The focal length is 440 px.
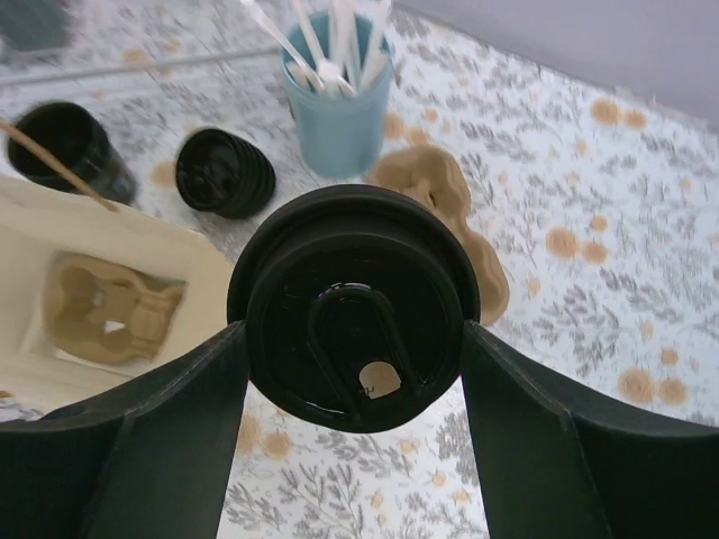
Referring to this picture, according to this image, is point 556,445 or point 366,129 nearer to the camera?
point 556,445

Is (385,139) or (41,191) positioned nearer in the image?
(41,191)

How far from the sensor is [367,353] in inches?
5.84

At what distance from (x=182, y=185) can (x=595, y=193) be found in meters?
0.497

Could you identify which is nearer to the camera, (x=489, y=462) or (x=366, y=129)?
(x=489, y=462)

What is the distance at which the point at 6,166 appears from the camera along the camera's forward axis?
0.551 meters

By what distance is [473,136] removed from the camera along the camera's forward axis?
573 mm

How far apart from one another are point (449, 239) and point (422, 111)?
48.6 centimetres

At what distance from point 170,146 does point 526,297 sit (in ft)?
1.577

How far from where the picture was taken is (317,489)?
462 millimetres

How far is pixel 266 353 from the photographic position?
14.6 centimetres

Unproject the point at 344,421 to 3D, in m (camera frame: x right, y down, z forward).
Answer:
(-0.005, 0.050, 0.151)

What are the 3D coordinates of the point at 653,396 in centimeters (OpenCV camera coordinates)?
(33.0, 13.8, 49.1)

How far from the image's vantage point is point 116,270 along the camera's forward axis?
36.7cm

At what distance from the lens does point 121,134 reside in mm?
566

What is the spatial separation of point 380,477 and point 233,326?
39.1 centimetres

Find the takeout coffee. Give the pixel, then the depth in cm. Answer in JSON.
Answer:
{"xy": [354, 303], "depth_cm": 14.2}

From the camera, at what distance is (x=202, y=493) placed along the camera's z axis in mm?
100
